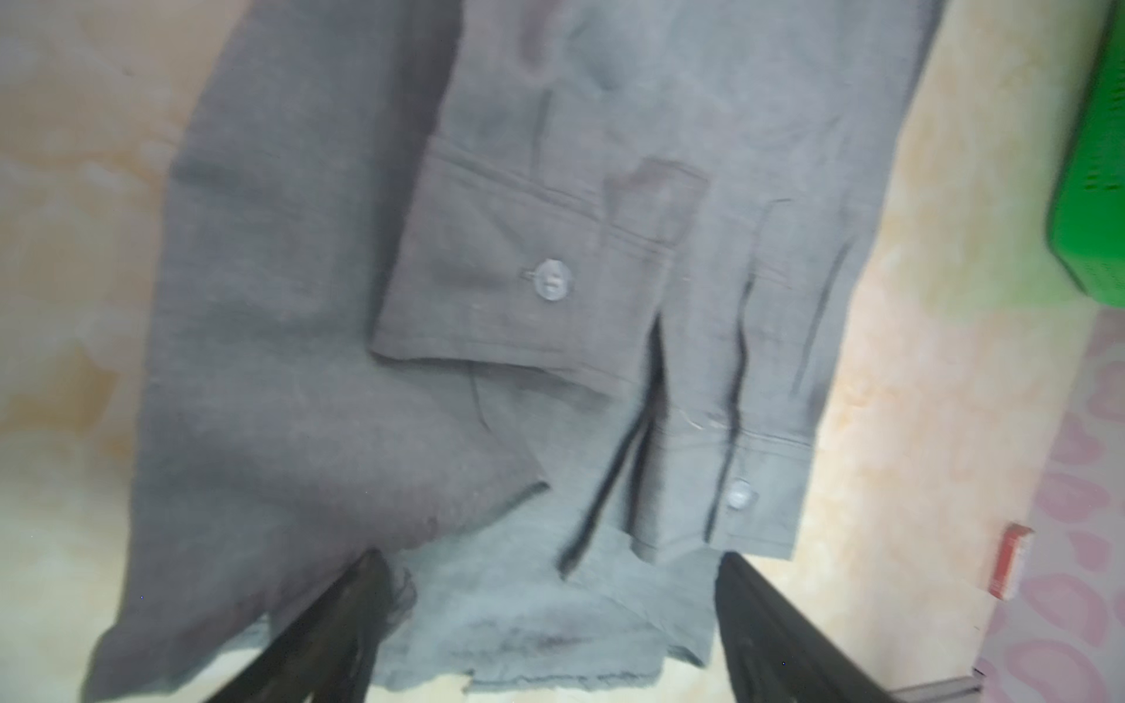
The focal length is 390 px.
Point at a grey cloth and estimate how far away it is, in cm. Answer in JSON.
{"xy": [623, 167], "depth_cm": 13.0}
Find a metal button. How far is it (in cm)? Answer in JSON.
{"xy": [552, 276], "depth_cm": 12.4}
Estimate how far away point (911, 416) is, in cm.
29.2
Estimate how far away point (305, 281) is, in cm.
10.6
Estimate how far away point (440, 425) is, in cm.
12.4
